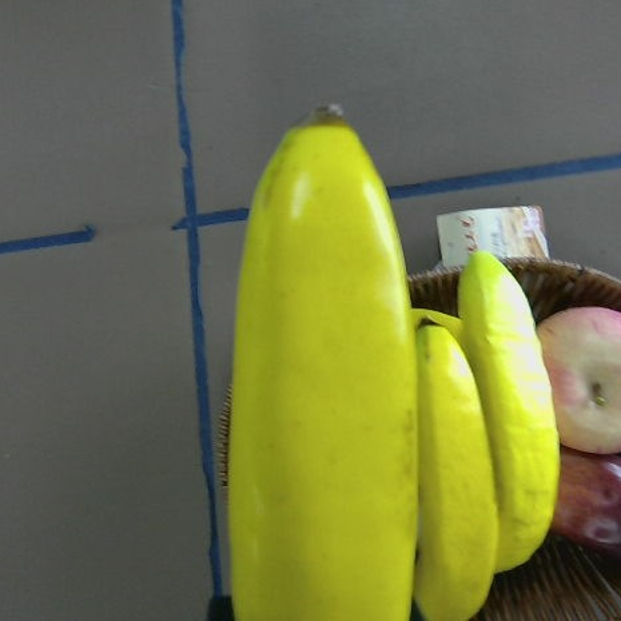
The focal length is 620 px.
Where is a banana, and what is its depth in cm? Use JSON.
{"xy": [322, 446], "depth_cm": 11.9}
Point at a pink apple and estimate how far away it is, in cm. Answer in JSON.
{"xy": [612, 374], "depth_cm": 32.5}
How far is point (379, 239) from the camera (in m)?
0.125
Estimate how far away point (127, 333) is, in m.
0.475
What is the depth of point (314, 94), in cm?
47.1
